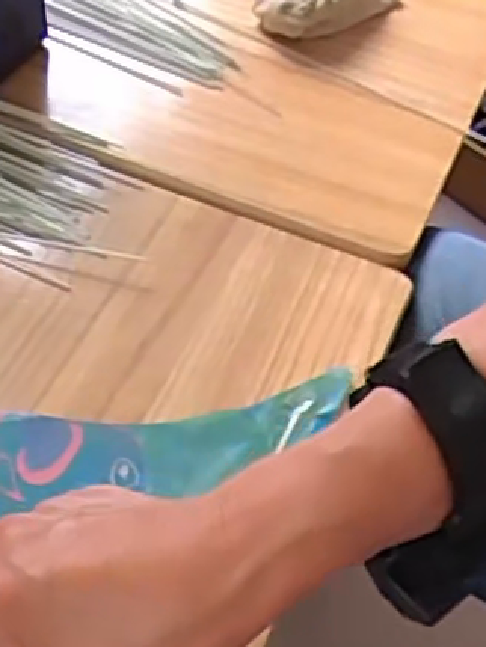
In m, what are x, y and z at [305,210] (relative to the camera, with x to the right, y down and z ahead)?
(0.031, -0.057, 0.503)

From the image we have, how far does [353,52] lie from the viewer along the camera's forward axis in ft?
1.96

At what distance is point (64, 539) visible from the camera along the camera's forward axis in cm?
28.5

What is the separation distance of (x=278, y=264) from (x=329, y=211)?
0.04 metres

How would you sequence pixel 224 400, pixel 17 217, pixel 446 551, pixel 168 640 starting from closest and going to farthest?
pixel 168 640 → pixel 446 551 → pixel 224 400 → pixel 17 217

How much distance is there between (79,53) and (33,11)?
40mm

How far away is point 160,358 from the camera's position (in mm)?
436

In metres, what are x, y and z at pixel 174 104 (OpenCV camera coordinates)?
(-0.039, -0.120, 0.545)

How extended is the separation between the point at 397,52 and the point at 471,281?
0.17 meters

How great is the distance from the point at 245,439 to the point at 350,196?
16.1 centimetres

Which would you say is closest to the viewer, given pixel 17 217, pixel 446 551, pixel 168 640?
pixel 168 640

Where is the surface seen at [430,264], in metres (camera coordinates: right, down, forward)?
(0.093, -0.028, 0.498)

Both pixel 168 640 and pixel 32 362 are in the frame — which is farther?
pixel 32 362

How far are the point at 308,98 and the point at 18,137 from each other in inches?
6.61

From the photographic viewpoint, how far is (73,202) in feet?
1.62

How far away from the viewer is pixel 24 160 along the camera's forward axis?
1.649ft

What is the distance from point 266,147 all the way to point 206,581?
0.32 m

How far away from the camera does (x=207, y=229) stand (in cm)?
49.4

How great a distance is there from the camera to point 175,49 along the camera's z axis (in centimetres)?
57.9

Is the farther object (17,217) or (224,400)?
(17,217)

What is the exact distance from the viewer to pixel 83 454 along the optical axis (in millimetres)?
397

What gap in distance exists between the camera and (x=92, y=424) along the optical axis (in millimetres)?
406

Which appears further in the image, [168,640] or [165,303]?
[165,303]
